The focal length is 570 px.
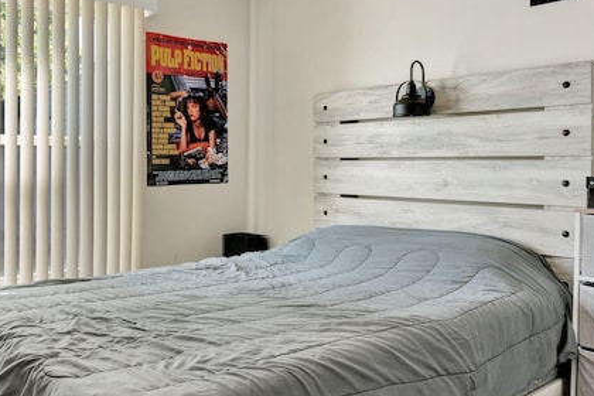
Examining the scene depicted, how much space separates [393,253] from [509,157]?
679 mm

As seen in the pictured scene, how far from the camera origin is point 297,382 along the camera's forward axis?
1.27 metres

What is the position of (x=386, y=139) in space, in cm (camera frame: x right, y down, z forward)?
(47, -31, 307)

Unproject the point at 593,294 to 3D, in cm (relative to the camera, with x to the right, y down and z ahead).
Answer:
(104, 34, 213)

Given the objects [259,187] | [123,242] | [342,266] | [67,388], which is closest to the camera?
[67,388]

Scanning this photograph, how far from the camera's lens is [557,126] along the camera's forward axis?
96.9 inches

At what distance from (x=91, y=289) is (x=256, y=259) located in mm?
880

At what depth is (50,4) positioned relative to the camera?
2898 millimetres

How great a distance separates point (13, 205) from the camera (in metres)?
2.80

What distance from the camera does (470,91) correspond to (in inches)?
108

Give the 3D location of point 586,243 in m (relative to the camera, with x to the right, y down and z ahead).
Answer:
(1.03, 0.16, 2.14)

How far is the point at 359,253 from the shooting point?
107 inches

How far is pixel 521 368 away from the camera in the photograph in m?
1.93

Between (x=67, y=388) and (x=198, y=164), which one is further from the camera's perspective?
(x=198, y=164)

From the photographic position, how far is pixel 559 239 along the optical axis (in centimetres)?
248

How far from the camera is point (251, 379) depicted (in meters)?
1.22

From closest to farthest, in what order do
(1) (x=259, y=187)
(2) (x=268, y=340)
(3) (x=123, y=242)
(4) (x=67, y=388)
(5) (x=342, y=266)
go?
(4) (x=67, y=388), (2) (x=268, y=340), (5) (x=342, y=266), (3) (x=123, y=242), (1) (x=259, y=187)

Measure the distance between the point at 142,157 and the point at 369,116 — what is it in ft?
4.37

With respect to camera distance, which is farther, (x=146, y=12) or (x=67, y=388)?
(x=146, y=12)

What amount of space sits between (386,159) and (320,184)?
499 millimetres

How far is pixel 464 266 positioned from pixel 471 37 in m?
1.16

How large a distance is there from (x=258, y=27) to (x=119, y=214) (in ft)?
5.37

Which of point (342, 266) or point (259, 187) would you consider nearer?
point (342, 266)
